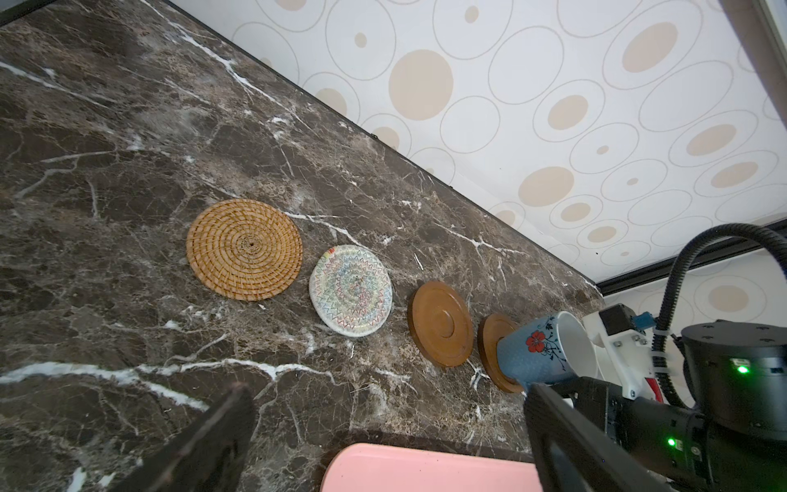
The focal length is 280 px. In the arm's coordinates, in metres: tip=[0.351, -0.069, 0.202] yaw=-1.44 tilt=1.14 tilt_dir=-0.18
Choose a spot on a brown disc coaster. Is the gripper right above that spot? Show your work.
Brown disc coaster: pixel (498, 325)
Where the gripper would land: (260, 427)
Offset right in the picture: about 0.327 m
Offset up in the picture: about 0.132 m
Picture right, in the arm's axes = (cos(yaw), sin(yaw)) = (cos(-1.44), sin(-1.44)) = (0.130, -0.991)
Picture up, in the arm's axes = (-sin(yaw), cos(yaw)) = (0.991, 0.130)
Move = offset right * picture right + offset up * picture up = 0.327 * (0.130, -0.991) + 0.132 * (0.991, 0.130) = (0.173, -0.307) m
New position = tip + move = (0.351, -0.069) + (0.173, -0.307) = (0.524, -0.376) m
Distance to move = sqrt(0.173^2 + (-0.307)^2) = 0.352 m
Lined up (within 0.02 m)? 0.352 >= 0.02, so no
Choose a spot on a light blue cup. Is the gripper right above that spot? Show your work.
Light blue cup: pixel (547, 352)
Where the gripper would land: (260, 427)
Offset right in the picture: about 0.295 m
Offset up in the picture: about 0.072 m
Picture right, in the arm's axes = (cos(yaw), sin(yaw)) = (cos(-1.44), sin(-1.44)) = (0.130, -0.991)
Picture up, in the arm's axes = (-sin(yaw), cos(yaw)) = (0.991, 0.130)
Move = offset right * picture right + offset up * picture up = 0.295 * (0.130, -0.991) + 0.072 * (0.991, 0.130) = (0.110, -0.283) m
New position = tip + move = (0.351, -0.069) + (0.110, -0.283) = (0.461, -0.352) m
Distance to move = sqrt(0.110^2 + (-0.283)^2) = 0.304 m
Lined up (within 0.02 m)? 0.304 >= 0.02, so no
